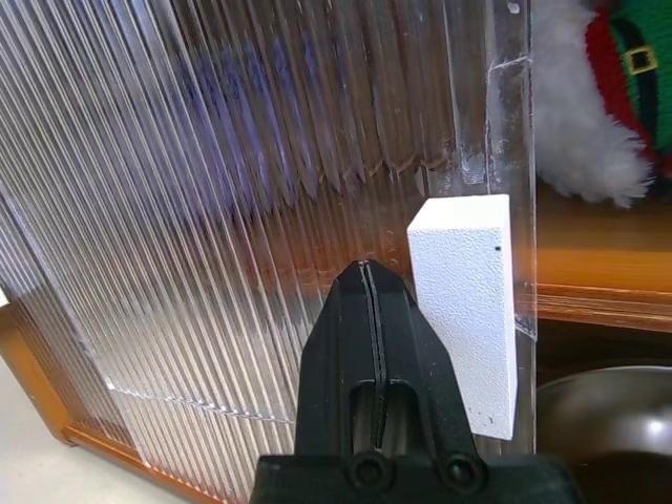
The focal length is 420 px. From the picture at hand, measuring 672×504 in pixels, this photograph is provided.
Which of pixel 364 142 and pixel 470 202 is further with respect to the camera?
pixel 364 142

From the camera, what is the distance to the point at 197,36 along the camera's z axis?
0.14 meters

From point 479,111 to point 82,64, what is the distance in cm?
16.6

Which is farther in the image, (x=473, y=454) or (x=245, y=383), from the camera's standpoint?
(x=245, y=383)

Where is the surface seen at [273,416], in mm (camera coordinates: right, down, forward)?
(-30, 86, 214)

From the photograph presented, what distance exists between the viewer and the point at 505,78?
0.10m

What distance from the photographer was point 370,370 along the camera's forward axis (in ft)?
0.23

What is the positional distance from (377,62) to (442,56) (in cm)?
1.8

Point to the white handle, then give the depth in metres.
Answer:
(467, 306), 0.089 metres

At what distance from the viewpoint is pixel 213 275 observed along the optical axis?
189mm

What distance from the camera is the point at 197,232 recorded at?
182 millimetres

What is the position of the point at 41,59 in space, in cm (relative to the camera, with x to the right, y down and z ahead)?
(-12.9, -8.5, 18.2)

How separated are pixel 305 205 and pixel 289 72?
4.3cm

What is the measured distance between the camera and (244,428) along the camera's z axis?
229mm

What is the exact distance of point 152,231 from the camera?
0.20m

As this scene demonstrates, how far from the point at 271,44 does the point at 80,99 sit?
10.9cm

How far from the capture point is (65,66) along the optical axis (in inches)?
6.99

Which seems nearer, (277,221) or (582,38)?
(277,221)
